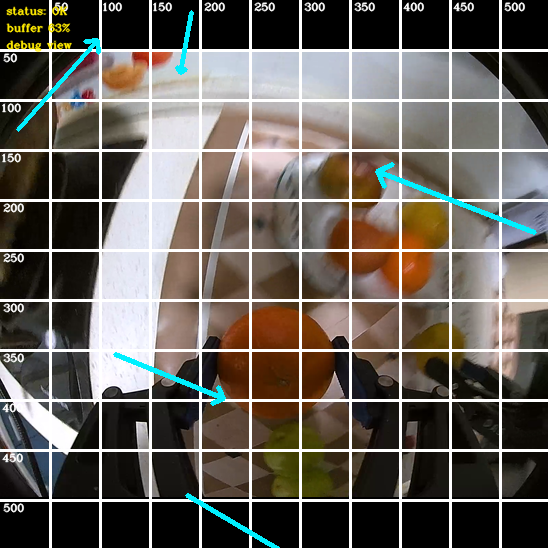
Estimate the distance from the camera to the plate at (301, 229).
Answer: ~194 mm
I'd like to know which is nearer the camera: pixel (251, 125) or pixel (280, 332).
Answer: pixel (280, 332)
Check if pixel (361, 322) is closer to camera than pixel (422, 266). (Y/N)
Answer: N
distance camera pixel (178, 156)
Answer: ~196 mm
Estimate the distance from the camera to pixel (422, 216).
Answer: ~179 mm
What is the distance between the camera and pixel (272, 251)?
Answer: ~199 mm
